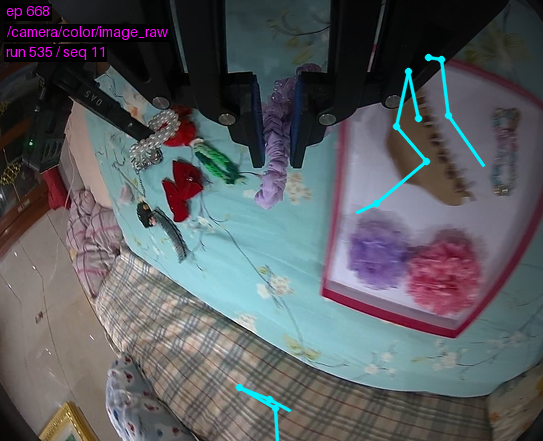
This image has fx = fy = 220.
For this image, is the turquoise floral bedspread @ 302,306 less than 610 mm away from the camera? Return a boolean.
true
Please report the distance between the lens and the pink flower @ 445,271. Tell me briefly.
157 mm or so.
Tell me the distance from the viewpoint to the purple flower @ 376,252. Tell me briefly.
I'd say 205 mm.
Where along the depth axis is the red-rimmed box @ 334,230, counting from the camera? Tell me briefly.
Approximately 224 mm.
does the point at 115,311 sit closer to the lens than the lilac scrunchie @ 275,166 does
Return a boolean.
false
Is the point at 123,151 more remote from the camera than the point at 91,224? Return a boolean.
false
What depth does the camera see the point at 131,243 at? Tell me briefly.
It's about 667 mm away.
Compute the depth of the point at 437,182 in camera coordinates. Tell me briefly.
Depth: 136 mm.
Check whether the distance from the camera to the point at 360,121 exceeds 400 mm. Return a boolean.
false
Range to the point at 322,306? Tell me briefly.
Its depth is about 314 mm.
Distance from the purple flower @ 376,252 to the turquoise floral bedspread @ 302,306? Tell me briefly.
Straight line: 180 mm.
